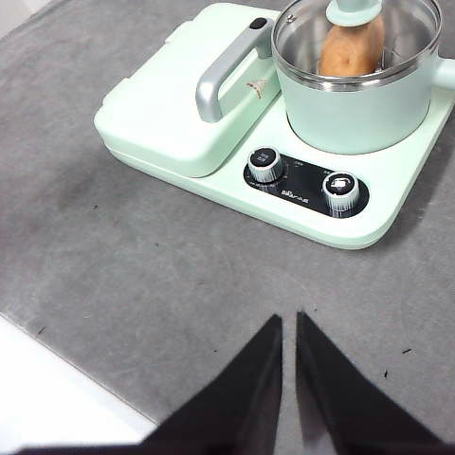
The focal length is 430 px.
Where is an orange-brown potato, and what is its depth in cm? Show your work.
Position in the image: (352, 51)
Endpoints: (323, 48), (383, 44)
Apparent size = sqrt((383 - 323)^2 + (48 - 44)^2) = 60 px
Physical size: about 6.0 cm
Distance = focal length * physical size / apparent size = 430 * 6.0 / 60 = 43.0 cm
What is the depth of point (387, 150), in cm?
42.7
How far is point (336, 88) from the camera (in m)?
0.367
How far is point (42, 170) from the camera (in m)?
0.584
